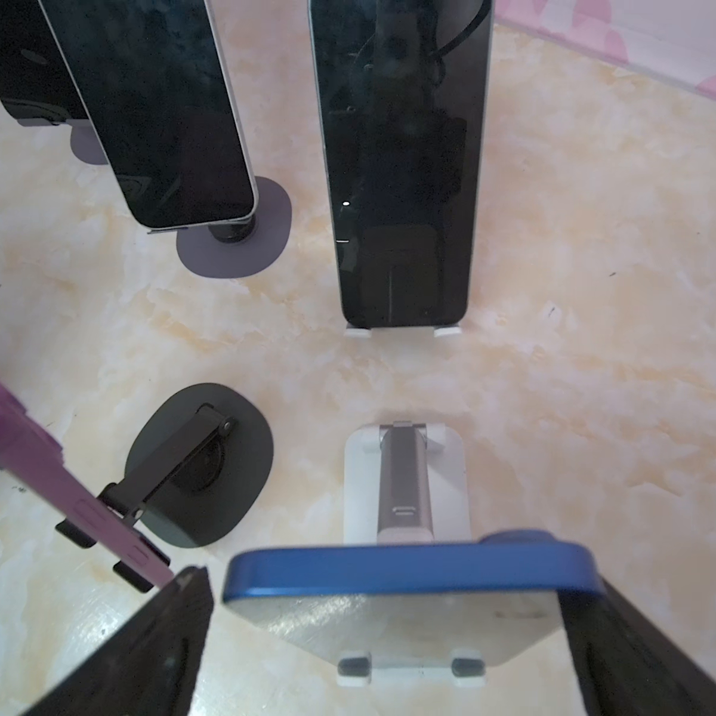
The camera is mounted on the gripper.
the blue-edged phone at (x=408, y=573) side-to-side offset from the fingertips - right: 0.4 cm
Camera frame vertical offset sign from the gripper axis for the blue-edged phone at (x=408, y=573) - up
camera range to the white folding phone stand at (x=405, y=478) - 17.6 cm
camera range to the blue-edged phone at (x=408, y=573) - 7.0 cm
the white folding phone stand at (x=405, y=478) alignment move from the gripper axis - right: 0.9 cm; down: 3.4 cm
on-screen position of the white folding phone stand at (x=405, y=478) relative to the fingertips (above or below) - above
